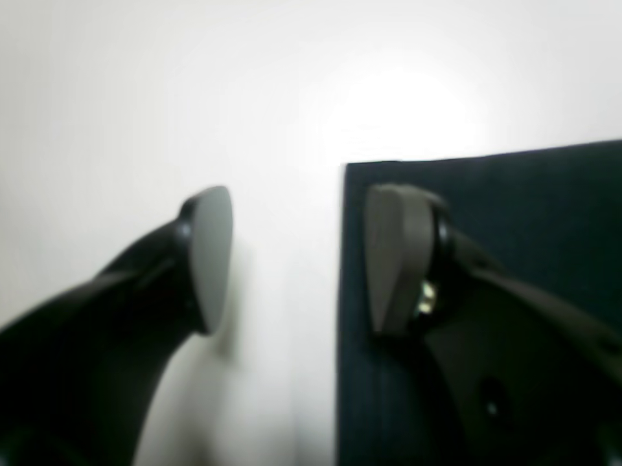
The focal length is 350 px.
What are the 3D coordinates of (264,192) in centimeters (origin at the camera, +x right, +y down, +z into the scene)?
(-1.9, -1.7, 14.8)

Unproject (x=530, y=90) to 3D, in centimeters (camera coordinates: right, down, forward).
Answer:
(7.8, -5.1, 12.7)

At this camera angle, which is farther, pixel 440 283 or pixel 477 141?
pixel 477 141

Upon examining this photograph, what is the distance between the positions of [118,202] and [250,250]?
0.07 m

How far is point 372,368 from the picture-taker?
12.5cm

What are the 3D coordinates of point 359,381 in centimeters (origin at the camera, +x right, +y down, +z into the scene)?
(1.7, 5.3, 12.6)

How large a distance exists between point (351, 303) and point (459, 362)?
0.06 meters

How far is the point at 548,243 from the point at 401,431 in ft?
0.26

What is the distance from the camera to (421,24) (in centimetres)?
14.0

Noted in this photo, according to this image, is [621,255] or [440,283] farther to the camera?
[621,255]

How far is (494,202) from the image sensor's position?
12.4 centimetres

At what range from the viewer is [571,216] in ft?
0.39

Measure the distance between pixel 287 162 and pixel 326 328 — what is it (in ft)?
0.23

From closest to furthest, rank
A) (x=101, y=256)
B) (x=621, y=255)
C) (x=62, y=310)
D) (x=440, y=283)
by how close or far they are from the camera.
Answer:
(x=62, y=310), (x=440, y=283), (x=621, y=255), (x=101, y=256)

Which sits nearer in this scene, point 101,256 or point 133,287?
point 133,287

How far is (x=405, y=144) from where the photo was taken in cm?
13.6

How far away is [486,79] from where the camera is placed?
5.16 inches

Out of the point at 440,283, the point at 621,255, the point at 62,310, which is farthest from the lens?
the point at 621,255

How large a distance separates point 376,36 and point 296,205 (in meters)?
0.08

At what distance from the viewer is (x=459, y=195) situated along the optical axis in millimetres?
127

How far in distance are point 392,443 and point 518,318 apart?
7.9cm

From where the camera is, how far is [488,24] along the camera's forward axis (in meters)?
0.13

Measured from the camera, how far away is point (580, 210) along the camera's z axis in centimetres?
12.0
